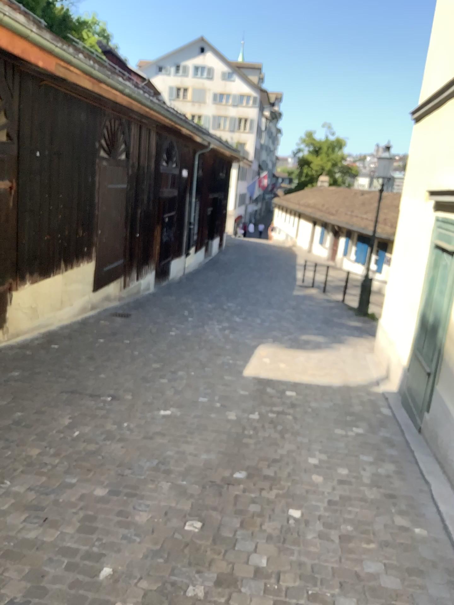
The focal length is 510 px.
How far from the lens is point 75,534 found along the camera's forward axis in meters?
2.56

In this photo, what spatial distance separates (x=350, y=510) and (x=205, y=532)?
36.5 inches

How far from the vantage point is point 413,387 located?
15.8 feet

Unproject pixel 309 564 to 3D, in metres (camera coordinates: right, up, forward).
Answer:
(0.40, -1.28, 2.47)

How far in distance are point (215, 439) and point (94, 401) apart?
4.17 ft

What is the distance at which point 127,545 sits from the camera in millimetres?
2502

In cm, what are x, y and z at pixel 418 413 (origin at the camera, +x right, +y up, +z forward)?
(170, -101, 454)

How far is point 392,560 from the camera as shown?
2576 millimetres

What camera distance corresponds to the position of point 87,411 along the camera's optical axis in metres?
4.36

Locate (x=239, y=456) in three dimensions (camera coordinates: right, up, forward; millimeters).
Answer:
(79, -1139, 3732)

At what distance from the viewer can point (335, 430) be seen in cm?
441

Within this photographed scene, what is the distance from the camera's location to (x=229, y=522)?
9.18ft

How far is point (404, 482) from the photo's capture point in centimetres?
350

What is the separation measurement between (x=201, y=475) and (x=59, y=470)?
91cm

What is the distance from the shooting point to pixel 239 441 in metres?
4.01
